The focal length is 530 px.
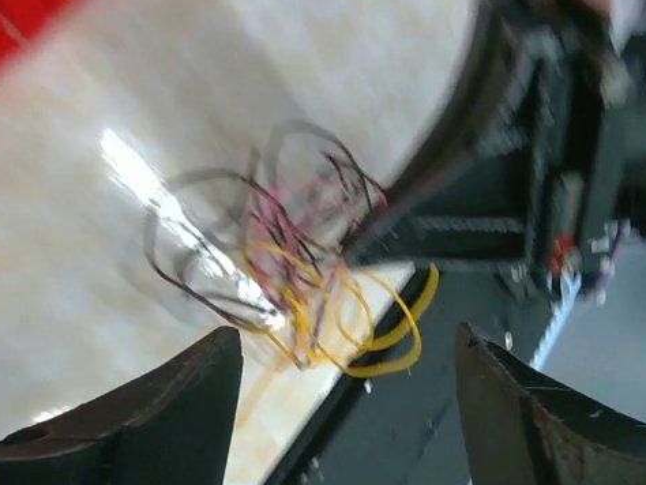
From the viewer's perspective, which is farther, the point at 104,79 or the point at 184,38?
the point at 184,38

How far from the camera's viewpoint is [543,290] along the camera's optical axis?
40.6 cm

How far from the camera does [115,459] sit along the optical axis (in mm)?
70

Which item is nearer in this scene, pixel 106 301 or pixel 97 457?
pixel 97 457

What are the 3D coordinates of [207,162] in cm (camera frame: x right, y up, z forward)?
(-5.7, 3.9, 26.7)

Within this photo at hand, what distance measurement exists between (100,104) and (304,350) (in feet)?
0.518

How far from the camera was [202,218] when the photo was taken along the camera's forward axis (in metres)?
0.264

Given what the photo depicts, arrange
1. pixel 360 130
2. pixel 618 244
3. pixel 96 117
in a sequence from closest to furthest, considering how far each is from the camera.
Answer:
1. pixel 96 117
2. pixel 360 130
3. pixel 618 244

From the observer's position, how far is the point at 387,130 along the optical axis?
13.19 inches

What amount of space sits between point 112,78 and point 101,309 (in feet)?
0.339

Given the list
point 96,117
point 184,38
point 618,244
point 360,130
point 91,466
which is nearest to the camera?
point 91,466

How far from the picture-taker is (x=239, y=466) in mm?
266

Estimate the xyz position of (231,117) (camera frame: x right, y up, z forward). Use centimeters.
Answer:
(-4.7, 6.3, 27.6)

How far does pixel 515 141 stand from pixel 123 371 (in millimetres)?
190

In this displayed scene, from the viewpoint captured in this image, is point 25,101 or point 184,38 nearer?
point 25,101

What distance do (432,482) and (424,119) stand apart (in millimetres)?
237

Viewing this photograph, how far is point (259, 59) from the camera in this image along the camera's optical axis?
0.287m

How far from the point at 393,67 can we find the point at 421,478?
261mm

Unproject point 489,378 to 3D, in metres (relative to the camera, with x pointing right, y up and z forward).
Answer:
(0.035, -0.028, 0.108)

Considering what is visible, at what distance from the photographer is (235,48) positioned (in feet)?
0.916

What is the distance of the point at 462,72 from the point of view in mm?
208

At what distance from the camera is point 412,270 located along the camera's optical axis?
341 mm
